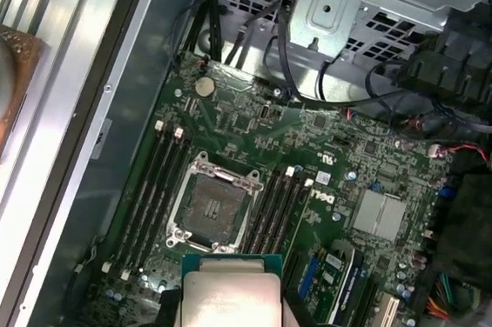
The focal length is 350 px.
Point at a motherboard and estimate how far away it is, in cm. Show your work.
Position in the image: (239, 172)
Edges: (125, 185), (414, 292)
Size in pixels = √((414 − 125)² + (292 − 185)²) = 308 px
True size ≈ 30.9 cm
Distance from the camera = focal length × true size / size in pixels = 350 × 30.9 / 308 = 35.1 cm
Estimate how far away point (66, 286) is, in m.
0.289
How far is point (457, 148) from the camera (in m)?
0.327
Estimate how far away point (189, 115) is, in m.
0.354
